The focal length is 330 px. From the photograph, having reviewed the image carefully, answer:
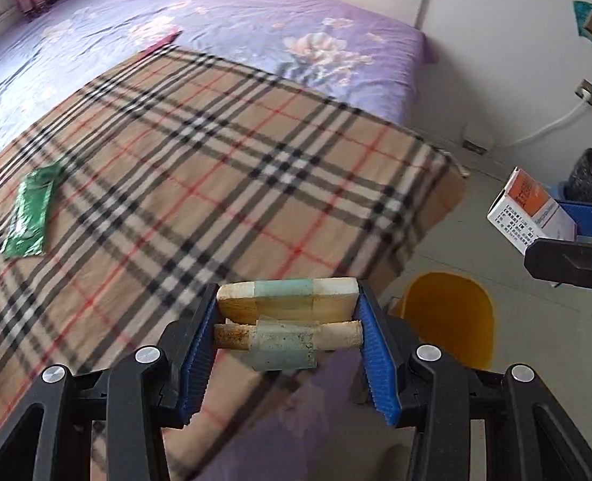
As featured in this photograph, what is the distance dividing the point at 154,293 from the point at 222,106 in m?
0.17

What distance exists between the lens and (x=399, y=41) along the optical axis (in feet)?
2.67

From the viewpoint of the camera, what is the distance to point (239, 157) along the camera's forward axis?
0.23 m

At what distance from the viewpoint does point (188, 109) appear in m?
0.27

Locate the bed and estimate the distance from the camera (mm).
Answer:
(237, 28), 848 mm

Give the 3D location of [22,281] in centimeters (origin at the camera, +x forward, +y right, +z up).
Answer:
(17.7, -19.7, -3.6)

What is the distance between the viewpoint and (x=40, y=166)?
240 mm

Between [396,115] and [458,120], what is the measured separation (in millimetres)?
696

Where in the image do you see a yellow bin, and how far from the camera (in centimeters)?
(449, 317), 70.2 centimeters

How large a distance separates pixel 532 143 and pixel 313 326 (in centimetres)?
143.7

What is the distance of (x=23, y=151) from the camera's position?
0.839ft

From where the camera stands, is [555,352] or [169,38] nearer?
[169,38]

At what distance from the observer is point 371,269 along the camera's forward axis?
0.616 ft

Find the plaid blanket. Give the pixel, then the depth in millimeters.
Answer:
(194, 178), 223 millimeters

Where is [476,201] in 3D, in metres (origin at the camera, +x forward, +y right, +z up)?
(1.201, 0.740, 0.145)

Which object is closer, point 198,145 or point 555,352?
point 198,145

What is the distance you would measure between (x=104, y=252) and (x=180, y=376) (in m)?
0.15

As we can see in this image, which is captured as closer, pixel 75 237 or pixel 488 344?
pixel 75 237

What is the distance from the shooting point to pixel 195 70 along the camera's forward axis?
307 millimetres

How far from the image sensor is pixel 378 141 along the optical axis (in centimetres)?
24.1
